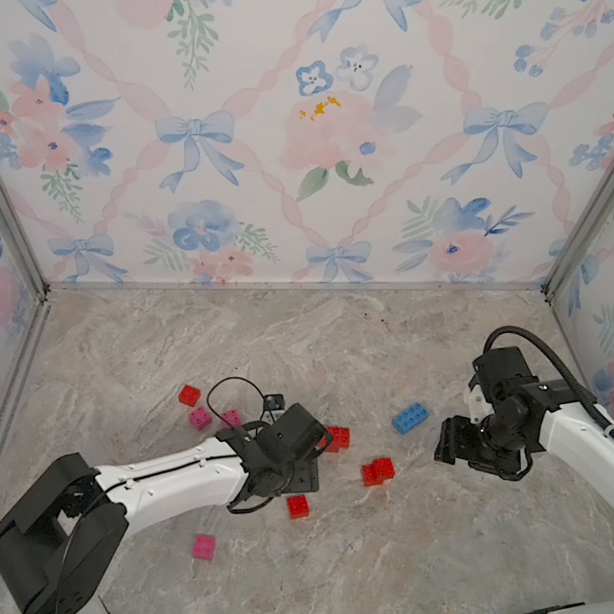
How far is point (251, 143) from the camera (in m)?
1.002
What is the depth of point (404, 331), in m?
1.157
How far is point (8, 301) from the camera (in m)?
1.153
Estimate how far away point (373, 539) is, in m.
0.877
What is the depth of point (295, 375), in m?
1.081
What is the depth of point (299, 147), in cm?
100.7
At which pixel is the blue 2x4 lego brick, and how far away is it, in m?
(410, 418), 0.993 m
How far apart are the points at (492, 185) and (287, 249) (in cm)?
43.4
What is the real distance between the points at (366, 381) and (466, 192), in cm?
42.9
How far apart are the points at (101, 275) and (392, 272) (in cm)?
67.6
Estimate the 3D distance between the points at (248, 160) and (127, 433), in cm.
56.3
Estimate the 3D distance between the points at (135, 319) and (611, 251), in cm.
99.1
